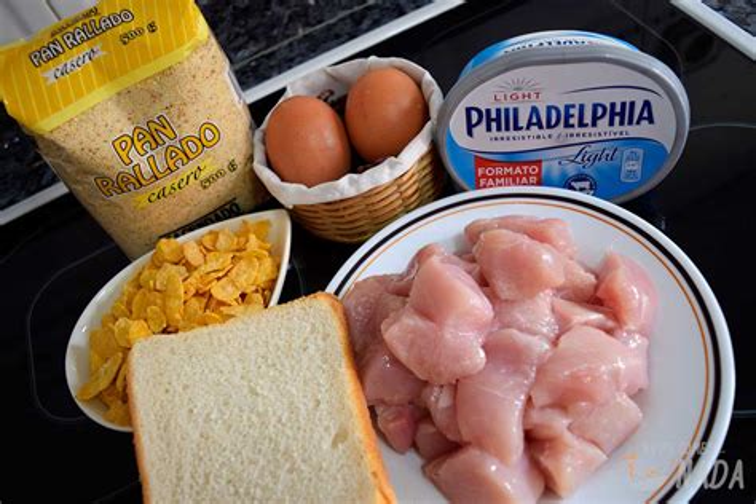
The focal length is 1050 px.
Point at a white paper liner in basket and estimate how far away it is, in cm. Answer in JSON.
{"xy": [375, 173], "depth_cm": 54.1}
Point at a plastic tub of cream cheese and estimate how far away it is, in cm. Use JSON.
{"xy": [565, 117], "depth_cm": 54.2}
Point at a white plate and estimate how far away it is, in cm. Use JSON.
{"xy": [126, 273], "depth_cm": 57.4}
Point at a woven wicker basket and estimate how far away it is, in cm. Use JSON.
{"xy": [374, 204], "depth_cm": 56.1}
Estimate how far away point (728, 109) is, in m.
0.612
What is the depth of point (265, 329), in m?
0.516
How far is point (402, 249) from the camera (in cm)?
55.3
